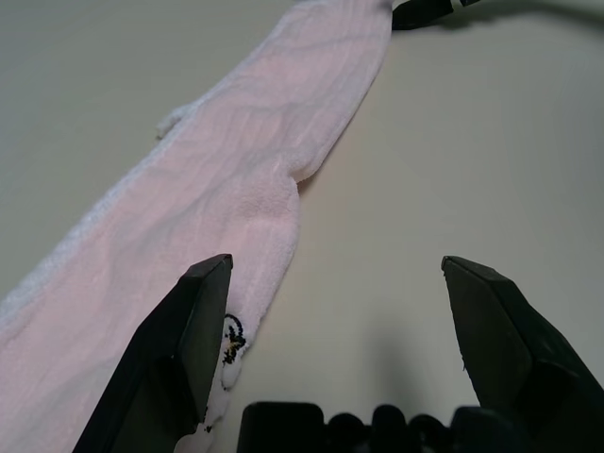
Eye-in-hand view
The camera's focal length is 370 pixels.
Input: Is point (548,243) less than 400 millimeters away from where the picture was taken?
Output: Yes
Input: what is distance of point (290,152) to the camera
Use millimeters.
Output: 220 millimeters
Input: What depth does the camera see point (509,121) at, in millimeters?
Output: 273 millimeters
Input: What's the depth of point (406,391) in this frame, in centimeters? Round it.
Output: 15 centimeters
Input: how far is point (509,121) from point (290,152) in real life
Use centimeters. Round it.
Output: 17 centimeters
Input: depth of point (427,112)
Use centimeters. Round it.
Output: 29 centimeters
